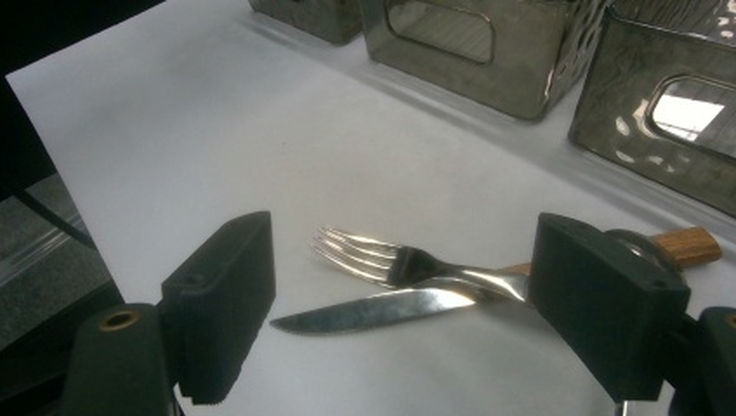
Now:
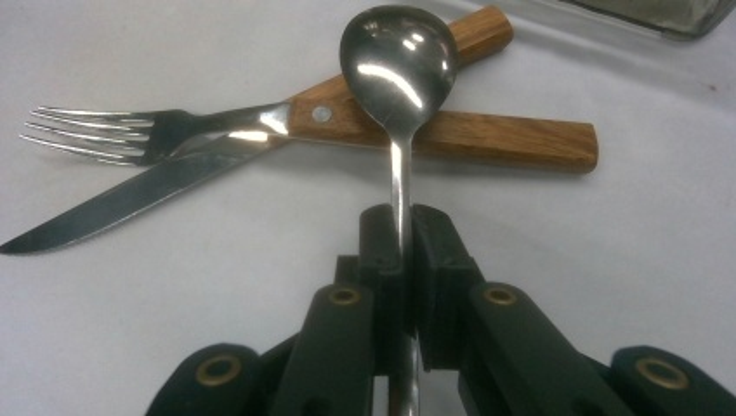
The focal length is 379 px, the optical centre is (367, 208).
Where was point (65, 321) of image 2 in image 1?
[314, 397]
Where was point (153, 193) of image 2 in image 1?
[395, 312]
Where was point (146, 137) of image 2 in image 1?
[391, 266]
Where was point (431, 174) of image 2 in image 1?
hidden
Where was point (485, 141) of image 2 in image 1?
hidden
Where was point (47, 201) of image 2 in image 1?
[310, 294]
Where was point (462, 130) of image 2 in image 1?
hidden
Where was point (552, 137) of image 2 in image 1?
out of view
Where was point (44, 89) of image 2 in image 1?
[315, 206]
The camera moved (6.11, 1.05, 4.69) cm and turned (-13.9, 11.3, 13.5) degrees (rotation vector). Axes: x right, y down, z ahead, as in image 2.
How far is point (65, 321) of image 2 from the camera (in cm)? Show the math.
Match in image 1: (314, 397)
Lens distortion: small
With the camera's turn undone = (314, 397) rotated by (13.9, -11.3, -13.5) degrees = (277, 313)
Disparity in x = 277 - 65 = 212 px
Pixels from centre = 277 - 367 = -90 px
Depth = (focal length × move right - pixels from centre × move ahead) / disparity = (379 × 6.11 - (-90) × 4.69) / 212 = (2315.69 - (-422.1)) / 212 = 2737.79 / 212 = 12.9 cm
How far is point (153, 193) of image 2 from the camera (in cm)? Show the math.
Match in image 1: (395, 312)
Lens distortion: small
With the camera's turn undone = (395, 312) rotated by (13.9, -11.3, -13.5) degrees = (333, 218)
Disparity in x = 333 - 153 = 180 px
Pixels from centre = 333 - 367 = -34 px
Depth = (focal length × move right - pixels from centre × move ahead) / disparity = (379 × 6.11 - (-34) × 4.69) / 180 = (2315.69 - (-159.46)) / 180 = 2475.15 / 180 = 13.8 cm
